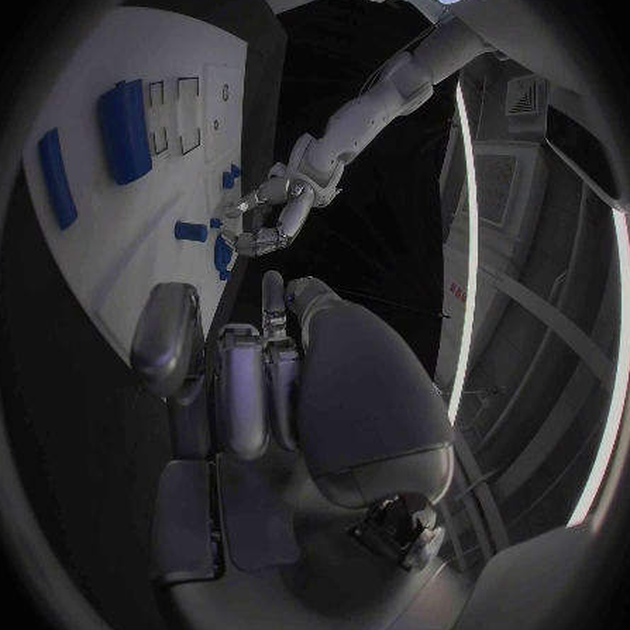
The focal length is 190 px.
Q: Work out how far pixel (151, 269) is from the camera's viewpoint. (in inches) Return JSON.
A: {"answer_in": 5.6}
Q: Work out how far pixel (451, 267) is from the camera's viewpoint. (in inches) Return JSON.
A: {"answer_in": 101.9}
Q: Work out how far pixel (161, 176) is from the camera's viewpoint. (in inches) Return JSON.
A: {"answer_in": 5.1}
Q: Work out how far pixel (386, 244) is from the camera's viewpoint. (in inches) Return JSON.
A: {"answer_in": 35.7}
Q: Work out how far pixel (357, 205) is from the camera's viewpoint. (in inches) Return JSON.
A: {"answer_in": 34.0}
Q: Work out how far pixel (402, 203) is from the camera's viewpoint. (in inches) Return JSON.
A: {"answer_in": 36.2}
